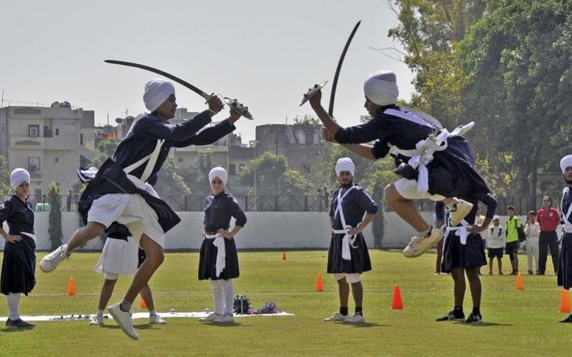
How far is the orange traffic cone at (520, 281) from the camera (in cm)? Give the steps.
Edge pixels: (519, 272), (519, 290)
Real size: about 39.6 cm
Apparent size = 290 - 272 = 18 px
Focal length: about 1210 px
Distance = focal length * real size / apparent size = 1210 * 39.6 / 18 = 2662.0 cm
